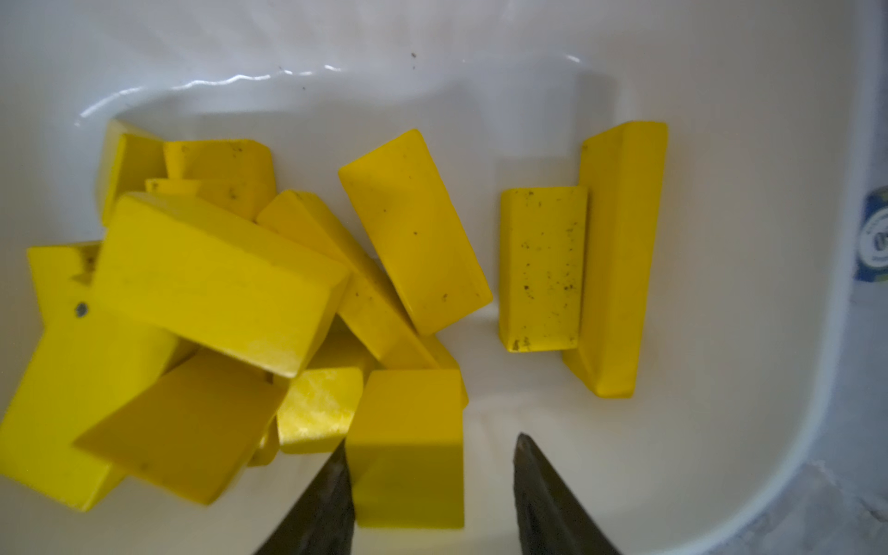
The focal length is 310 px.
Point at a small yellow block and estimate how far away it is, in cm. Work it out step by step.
Pixel: (406, 446)
Edge pixels: (346, 446), (463, 449)
Span in the image = √((463 − 346)² + (449 − 446)²) = 117 px
Real span ≈ 2.9 cm
Depth = focal length × real span / span in the image = 310 × 2.9 / 117 = 7.7 cm
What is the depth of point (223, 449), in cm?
7.5
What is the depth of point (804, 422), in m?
0.08
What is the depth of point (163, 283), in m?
0.07
